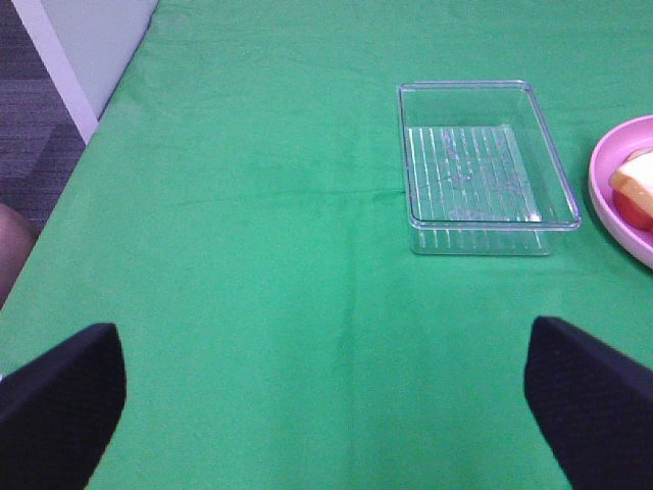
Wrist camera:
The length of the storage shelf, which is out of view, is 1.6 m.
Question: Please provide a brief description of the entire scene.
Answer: A clear, rectangular, open container rests on a green surface. At the right edge, a pink dish holding a pale, bread-like item and something red is partly visible. Two dark gripper fingers extend into view from the lower left and lower right.

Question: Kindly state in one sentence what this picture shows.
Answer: The picture shows a green surface with a clear container and a partly visible pink dish of food-like items, viewed from between two dark gripper fingers.

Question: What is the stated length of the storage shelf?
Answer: 1.6 m

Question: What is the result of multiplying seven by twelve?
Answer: Eighty-four

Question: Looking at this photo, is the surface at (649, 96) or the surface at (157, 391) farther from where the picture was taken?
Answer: the surface at (649, 96)

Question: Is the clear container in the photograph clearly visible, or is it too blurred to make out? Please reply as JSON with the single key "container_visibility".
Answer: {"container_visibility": "clearly visible"}

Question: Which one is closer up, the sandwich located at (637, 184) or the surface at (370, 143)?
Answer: the sandwich located at (637, 184)

